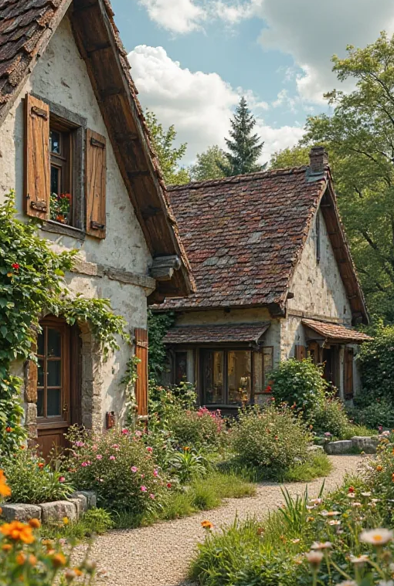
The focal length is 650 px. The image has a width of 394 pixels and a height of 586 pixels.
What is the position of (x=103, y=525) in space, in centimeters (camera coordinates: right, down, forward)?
(-99, 245, 675)

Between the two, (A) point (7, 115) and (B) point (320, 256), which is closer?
(A) point (7, 115)

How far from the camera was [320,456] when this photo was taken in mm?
11513

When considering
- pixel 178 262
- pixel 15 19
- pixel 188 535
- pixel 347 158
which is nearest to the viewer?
pixel 188 535

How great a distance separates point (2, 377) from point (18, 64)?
11.6ft

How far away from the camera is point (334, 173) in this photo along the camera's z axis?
2743 cm

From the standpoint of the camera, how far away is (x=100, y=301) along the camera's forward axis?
358 inches

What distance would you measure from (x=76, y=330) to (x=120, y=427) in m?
1.63

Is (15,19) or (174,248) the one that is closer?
(15,19)

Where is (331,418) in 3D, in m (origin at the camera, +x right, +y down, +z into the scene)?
(2.91, 2.72, 14.10)

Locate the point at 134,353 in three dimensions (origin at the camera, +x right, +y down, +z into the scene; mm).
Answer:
(-980, 939, 10126)

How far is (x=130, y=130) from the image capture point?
1003cm

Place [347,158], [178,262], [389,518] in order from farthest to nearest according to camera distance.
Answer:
[347,158], [178,262], [389,518]

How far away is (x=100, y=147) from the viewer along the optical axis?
382 inches

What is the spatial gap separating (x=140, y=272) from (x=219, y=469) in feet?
11.0

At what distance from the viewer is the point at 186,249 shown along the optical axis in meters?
17.1

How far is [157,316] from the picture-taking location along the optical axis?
15782 mm

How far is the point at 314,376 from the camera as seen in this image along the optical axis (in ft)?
46.1

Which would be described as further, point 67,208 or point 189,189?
point 189,189

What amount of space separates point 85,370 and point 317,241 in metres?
9.71

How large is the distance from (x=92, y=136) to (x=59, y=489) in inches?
200

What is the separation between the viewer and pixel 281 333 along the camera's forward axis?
14.7 m

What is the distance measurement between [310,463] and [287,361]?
145 inches
